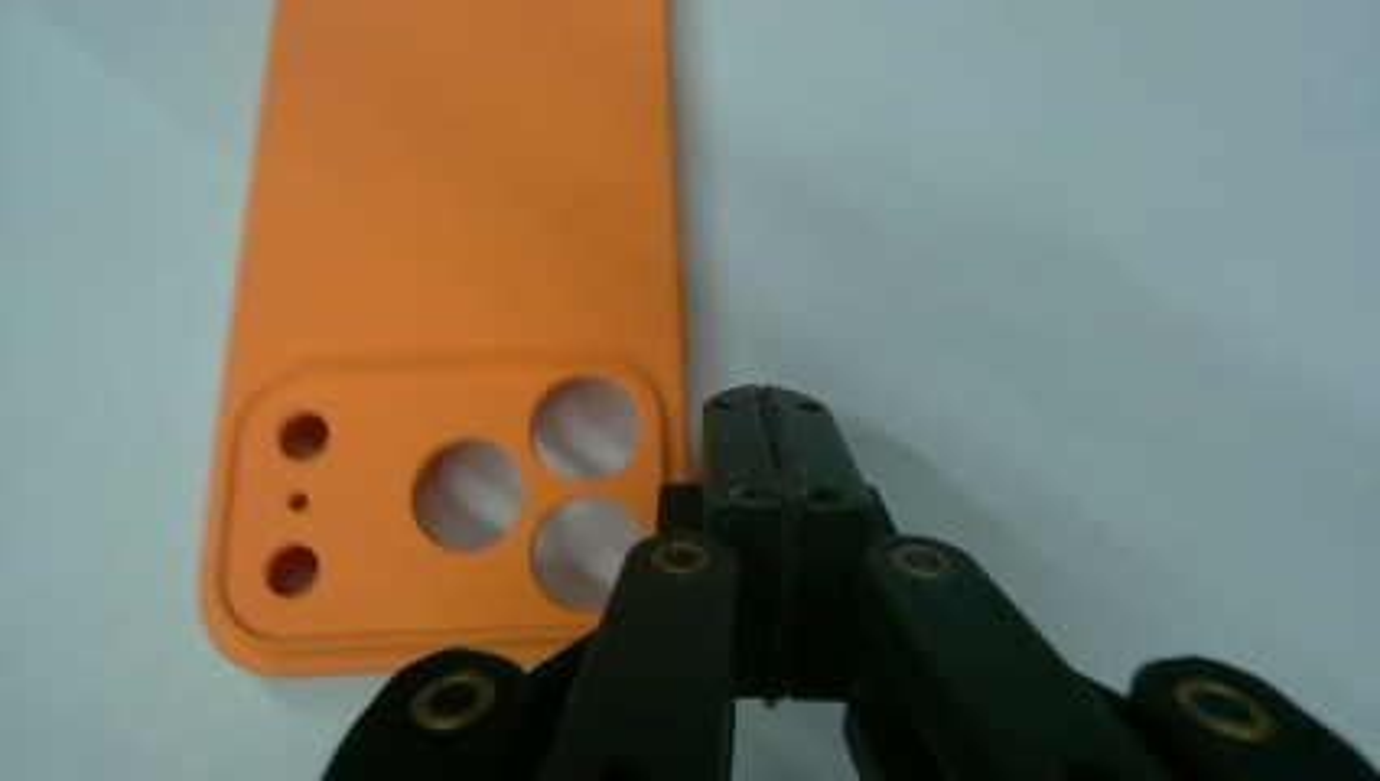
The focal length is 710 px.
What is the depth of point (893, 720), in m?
0.068
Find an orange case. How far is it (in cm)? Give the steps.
Location: (463, 268)
Edge pixels: (232, 336), (681, 336)
Size in pixels = 681 - 232 = 449 px
True size ≈ 7.4 cm
Depth = focal length * true size / size in pixels = 710 * 7.4 / 449 = 11.7 cm
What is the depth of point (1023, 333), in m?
0.131
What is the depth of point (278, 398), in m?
0.112
